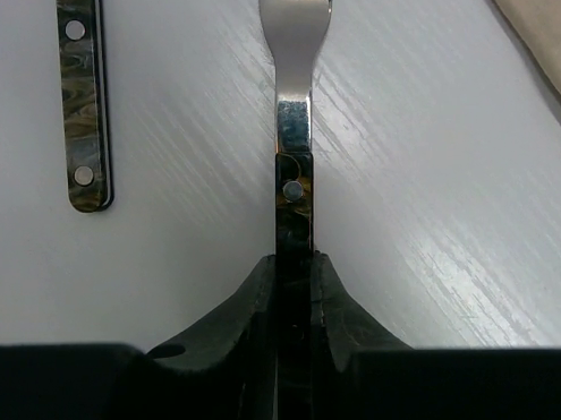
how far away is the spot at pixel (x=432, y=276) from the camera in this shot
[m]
0.145
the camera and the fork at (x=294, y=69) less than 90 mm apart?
nope
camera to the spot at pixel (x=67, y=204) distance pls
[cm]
14.9
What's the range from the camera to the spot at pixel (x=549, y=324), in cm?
14.4
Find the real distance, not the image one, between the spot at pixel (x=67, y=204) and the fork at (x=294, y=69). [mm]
85
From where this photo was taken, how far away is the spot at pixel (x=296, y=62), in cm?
14.2
